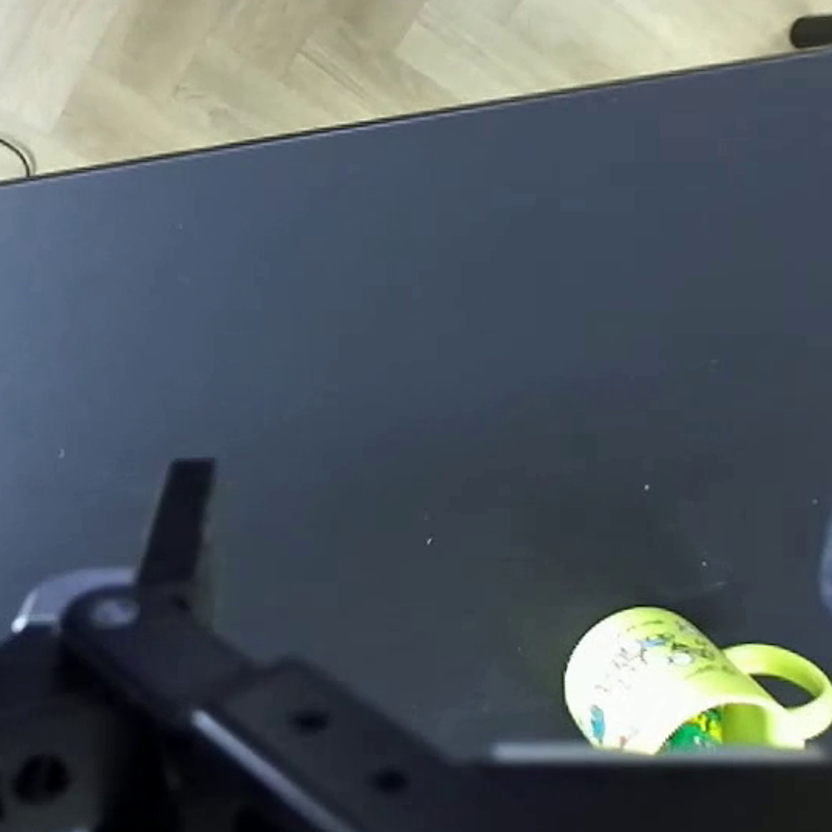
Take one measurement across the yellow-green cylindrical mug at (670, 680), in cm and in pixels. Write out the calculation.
True span ≈ 13.3 cm
Endpoints: (564, 680), (831, 680)
Span in the image = 831 - 564 = 267 px
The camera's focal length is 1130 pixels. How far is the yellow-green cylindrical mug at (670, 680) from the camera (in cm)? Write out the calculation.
Distance = focal length * true span / span in the image = 1130 * 13.3 / 267 = 56.3 cm
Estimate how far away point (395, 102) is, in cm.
130.6
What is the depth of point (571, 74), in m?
1.334
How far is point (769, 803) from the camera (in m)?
0.091
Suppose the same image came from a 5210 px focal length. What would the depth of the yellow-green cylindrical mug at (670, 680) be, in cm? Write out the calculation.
Distance = focal length * true span / span in the image = 5210 * 13.3 / 267 = 259.5 cm
